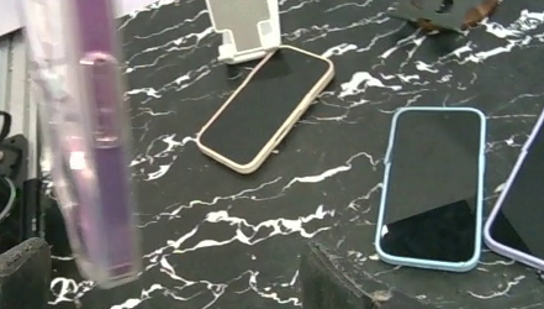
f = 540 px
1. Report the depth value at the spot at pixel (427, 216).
The spot at pixel (427, 216) sits about 0.446 m away.
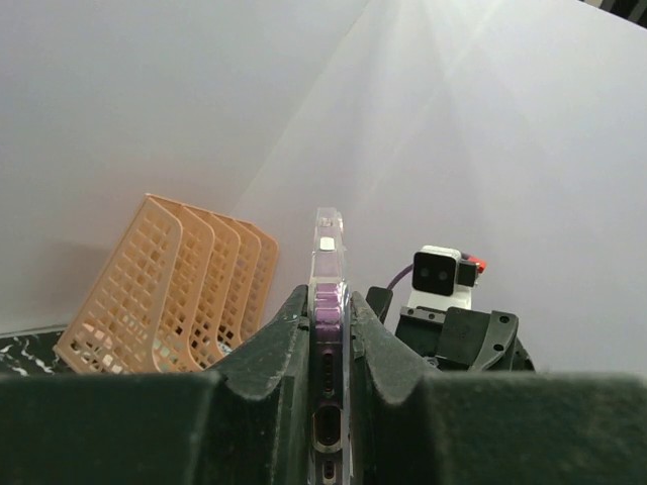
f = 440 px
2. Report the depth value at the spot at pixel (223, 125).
The spot at pixel (223, 125) sits about 0.809 m away.
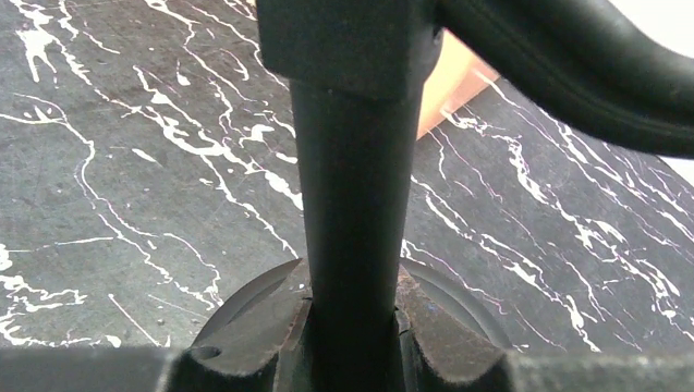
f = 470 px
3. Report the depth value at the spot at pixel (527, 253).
The spot at pixel (527, 253) sits about 0.286 m away.
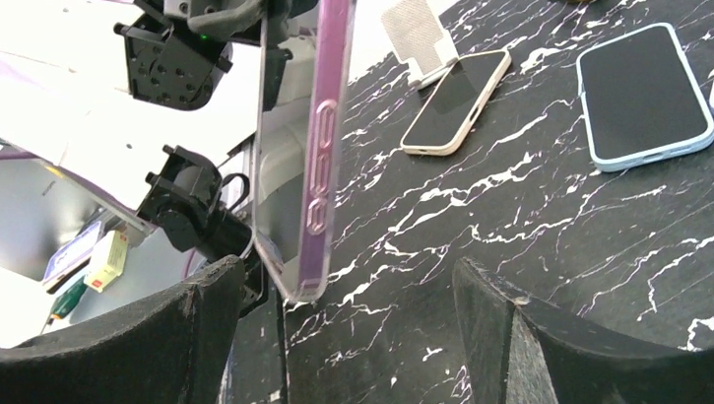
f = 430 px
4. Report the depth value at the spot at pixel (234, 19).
The spot at pixel (234, 19) sits about 0.194 m away.
